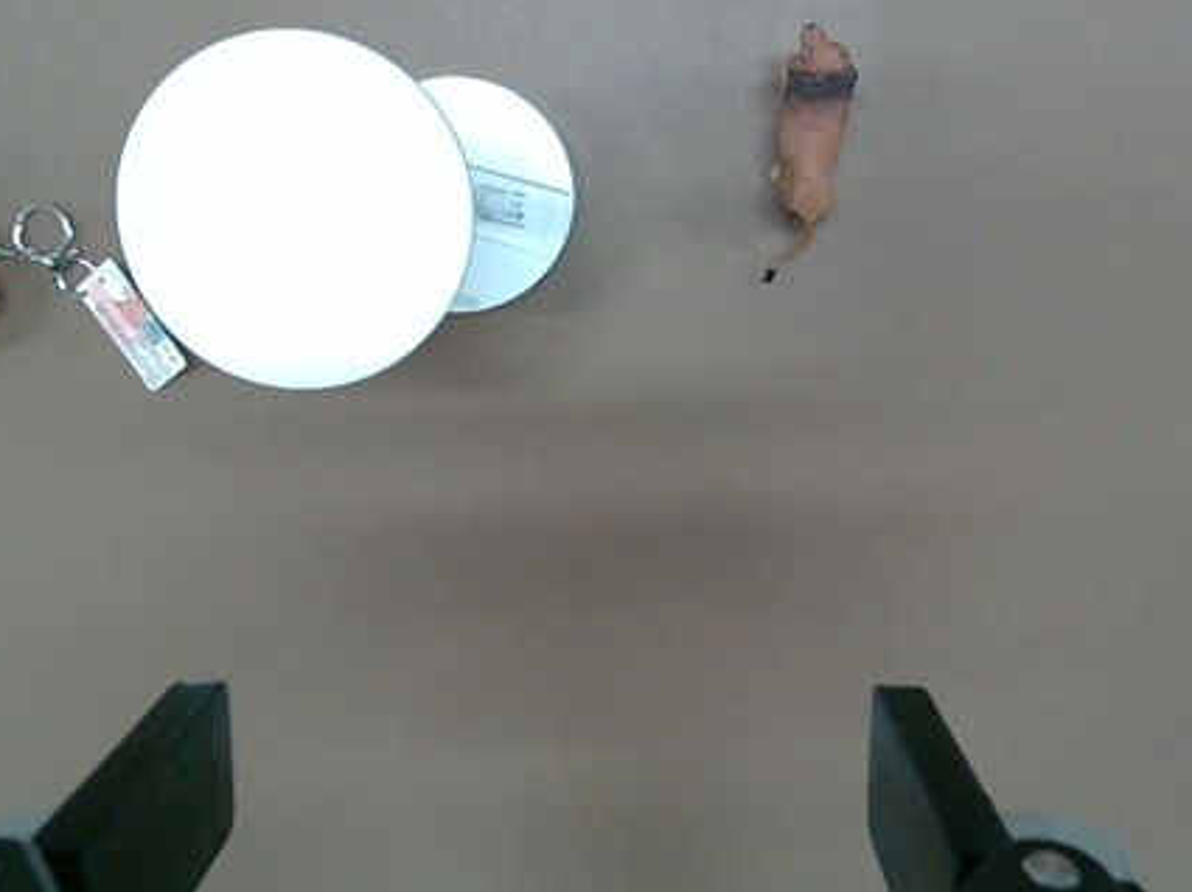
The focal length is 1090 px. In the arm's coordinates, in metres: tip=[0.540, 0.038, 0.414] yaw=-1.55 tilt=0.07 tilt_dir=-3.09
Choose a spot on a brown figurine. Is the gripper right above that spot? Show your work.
Brown figurine: pixel (817, 79)
Going straight down, the gripper lands at: (602, 290)
Error right in the picture ≈ 0.102 m
Error up in the picture ≈ 0.106 m
Picture right, in the arm's axes = (cos(yaw), sin(yaw)) = (cos(-1.55), sin(-1.55)) = (0.021, -1.000)
Picture up, in the arm's axes = (-sin(yaw), cos(yaw)) = (1.000, 0.021)
Move = error right × picture right + error up × picture up = 0.102 × (0.021, -1.000) + 0.106 × (1.000, 0.021) = (0.108, -0.100) m
Target = tip + move = (0.540, 0.038) + (0.108, -0.100) = (0.648, -0.062) m
Length of the move = √(0.108² + (-0.100)²) = 0.147 m
Lined up (within 0.02 m)? 0.147 ≥ 0.02, so no
